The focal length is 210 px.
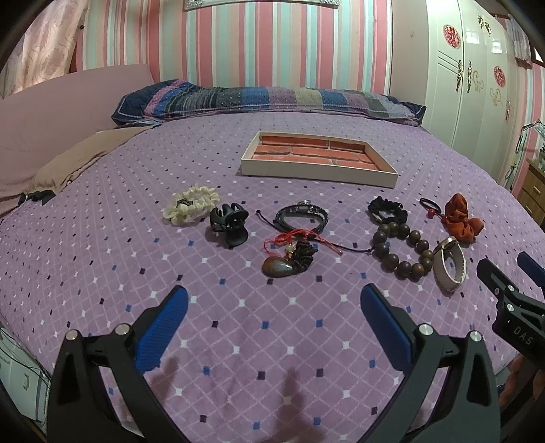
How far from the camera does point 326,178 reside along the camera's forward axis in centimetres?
40.8

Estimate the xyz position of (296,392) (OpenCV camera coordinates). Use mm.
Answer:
(20, 147, 139)

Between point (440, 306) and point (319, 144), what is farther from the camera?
point (319, 144)

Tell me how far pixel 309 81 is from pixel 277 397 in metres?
2.032

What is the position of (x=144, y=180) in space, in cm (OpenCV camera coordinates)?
(-30.3, -10.3, 42.2)

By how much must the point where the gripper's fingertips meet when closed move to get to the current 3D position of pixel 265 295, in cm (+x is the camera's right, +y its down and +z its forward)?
(-0.7, 4.0, 8.1)

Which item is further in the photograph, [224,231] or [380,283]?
[224,231]

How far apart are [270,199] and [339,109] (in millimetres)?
1120

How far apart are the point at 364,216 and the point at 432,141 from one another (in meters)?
1.031

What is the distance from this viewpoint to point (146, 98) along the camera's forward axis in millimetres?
1132

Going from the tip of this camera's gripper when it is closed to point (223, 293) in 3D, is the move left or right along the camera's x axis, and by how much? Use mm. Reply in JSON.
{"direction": "left", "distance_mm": 53}

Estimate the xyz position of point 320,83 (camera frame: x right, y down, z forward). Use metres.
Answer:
(0.433, -1.266, 1.558)

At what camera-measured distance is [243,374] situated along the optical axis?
0.152 m

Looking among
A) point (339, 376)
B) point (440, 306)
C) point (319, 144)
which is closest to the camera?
point (339, 376)

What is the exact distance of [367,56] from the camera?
52.34 inches

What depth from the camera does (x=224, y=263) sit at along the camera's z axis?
242mm

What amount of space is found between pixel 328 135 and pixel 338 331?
0.688m

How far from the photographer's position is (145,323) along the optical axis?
6.8 centimetres

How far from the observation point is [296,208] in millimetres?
310

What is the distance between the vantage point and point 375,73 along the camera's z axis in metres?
1.429

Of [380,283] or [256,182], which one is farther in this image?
[256,182]

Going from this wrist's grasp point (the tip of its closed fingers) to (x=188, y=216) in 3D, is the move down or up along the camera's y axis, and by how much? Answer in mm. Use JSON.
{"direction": "up", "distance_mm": 45}

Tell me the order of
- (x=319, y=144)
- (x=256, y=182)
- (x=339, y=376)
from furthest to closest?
(x=319, y=144) → (x=256, y=182) → (x=339, y=376)

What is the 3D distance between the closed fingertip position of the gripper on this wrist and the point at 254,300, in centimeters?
9.0

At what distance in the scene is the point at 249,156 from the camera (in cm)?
48.1

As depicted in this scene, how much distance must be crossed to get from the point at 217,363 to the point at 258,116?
3.530ft

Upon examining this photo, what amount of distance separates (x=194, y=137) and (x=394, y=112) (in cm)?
133.8
